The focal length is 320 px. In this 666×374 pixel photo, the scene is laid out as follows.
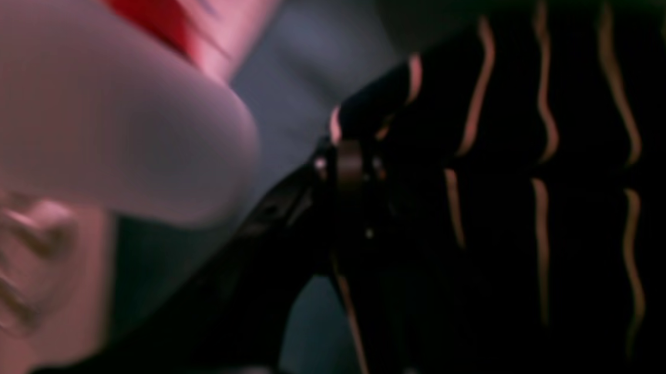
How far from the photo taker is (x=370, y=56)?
0.551ft

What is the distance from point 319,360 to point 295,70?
0.496 feet

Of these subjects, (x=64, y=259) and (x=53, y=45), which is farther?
(x=64, y=259)

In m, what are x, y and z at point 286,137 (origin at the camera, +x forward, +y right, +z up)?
(0.176, -0.025, 0.027)

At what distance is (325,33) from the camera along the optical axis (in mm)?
173

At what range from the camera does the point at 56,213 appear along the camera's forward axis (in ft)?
0.683

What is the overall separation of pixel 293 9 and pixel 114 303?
0.197 m

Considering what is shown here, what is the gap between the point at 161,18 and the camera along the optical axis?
16.4 centimetres

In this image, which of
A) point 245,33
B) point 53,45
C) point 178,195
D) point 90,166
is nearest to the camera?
point 53,45

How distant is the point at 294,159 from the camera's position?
17.5 centimetres

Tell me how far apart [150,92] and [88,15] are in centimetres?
2.6

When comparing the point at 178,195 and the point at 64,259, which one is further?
the point at 64,259

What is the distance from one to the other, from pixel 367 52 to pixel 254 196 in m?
0.098

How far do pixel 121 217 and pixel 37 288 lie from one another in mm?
75

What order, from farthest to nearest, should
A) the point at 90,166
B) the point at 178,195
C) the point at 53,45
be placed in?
the point at 178,195, the point at 90,166, the point at 53,45

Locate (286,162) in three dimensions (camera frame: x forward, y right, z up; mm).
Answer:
(176, -25, 14)

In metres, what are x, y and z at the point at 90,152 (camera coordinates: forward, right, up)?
(0.102, -0.075, 0.011)

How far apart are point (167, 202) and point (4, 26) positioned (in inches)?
3.19

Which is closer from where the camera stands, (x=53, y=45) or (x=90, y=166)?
(x=53, y=45)

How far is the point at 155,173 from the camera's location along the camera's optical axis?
126 millimetres

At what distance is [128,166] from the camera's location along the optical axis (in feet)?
0.379

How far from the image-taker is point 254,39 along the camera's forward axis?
181 millimetres

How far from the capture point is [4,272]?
0.213 metres
